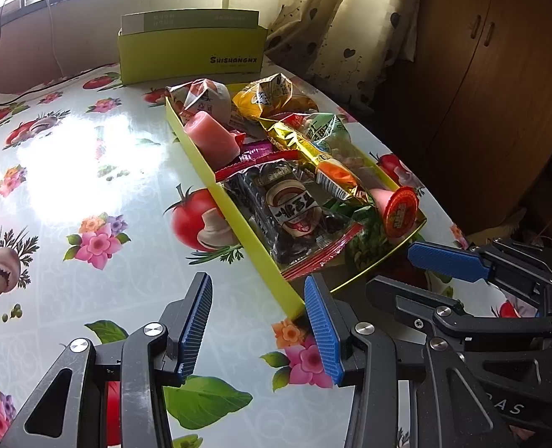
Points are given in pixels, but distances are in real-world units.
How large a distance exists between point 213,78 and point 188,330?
0.447 m

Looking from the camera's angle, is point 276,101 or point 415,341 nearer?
point 415,341

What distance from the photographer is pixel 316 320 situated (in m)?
0.098

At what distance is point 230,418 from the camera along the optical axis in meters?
0.119

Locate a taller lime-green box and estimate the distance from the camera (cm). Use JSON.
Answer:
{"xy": [190, 49], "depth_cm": 35.4}

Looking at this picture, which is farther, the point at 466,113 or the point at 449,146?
the point at 449,146

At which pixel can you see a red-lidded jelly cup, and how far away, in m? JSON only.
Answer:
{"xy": [400, 212], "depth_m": 0.204}

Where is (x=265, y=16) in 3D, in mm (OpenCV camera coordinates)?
(-14, -500, 473)

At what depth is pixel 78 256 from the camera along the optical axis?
15.5cm

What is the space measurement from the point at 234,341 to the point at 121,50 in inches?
17.60

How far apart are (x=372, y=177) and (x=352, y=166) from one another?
0.028 m

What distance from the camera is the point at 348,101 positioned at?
0.734m

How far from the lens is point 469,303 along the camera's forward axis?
203 millimetres

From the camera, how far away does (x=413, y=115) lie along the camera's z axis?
32.49 inches

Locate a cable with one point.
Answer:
[2, 104]

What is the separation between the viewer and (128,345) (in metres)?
0.065

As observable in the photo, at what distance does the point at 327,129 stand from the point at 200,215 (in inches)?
5.47

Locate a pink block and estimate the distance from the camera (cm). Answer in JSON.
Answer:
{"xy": [211, 134], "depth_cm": 19.8}

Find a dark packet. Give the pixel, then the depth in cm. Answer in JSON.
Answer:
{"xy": [291, 209], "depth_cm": 17.4}

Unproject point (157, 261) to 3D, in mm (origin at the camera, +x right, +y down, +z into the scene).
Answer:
(-86, 28, 172)

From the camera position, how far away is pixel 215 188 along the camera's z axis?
19.9 cm

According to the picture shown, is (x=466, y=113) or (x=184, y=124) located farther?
(x=466, y=113)

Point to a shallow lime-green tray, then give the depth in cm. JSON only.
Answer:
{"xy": [257, 256], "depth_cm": 17.2}
